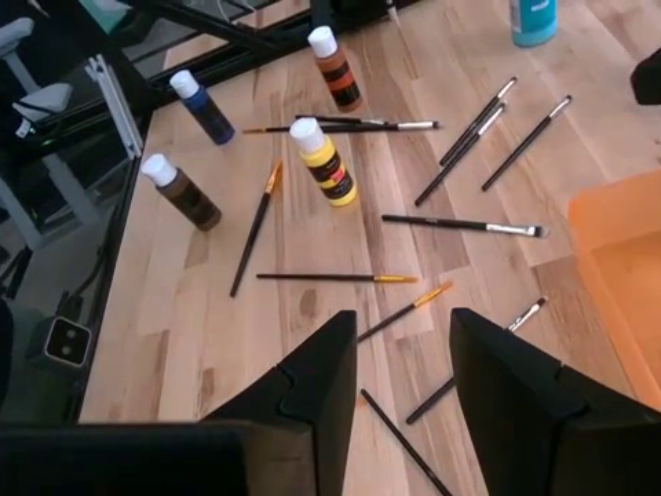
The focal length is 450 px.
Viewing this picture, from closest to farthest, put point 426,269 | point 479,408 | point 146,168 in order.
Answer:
point 479,408
point 426,269
point 146,168

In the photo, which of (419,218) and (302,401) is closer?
(302,401)

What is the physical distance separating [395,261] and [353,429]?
15.0 centimetres

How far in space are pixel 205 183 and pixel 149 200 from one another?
87mm

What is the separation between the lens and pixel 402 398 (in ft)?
1.109

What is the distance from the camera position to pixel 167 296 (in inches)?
19.65

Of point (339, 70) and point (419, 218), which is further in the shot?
point (339, 70)

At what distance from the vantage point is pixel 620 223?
1.046 ft

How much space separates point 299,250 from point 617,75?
0.367 m

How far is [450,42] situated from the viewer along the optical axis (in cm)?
55.7

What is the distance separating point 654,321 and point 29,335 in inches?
22.33

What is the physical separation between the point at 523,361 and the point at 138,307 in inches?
19.61

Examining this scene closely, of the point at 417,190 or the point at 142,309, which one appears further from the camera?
the point at 142,309

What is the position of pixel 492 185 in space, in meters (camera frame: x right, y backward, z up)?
(0.153, -0.414, 0.059)

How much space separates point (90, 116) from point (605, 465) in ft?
2.918

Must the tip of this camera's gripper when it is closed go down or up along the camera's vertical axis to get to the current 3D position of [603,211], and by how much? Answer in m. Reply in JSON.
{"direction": "up", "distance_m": 0.045}

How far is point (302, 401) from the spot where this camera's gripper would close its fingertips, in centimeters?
5.1

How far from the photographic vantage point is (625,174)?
36.6 cm

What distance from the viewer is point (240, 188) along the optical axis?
0.554m

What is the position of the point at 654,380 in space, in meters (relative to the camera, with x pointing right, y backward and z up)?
(0.212, -0.274, -0.087)

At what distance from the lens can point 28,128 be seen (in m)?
0.797

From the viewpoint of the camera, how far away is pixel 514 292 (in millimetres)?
349

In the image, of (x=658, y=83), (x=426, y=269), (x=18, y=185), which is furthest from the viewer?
(x=18, y=185)

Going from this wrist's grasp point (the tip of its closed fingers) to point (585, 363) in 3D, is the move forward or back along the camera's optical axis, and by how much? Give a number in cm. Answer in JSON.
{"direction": "forward", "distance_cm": 19.2}

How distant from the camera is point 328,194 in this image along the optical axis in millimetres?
459

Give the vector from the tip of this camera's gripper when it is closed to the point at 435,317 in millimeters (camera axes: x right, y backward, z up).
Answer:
(67, -256, -39)

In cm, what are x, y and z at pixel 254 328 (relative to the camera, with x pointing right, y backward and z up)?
(-7.1, -43.0, -7.6)
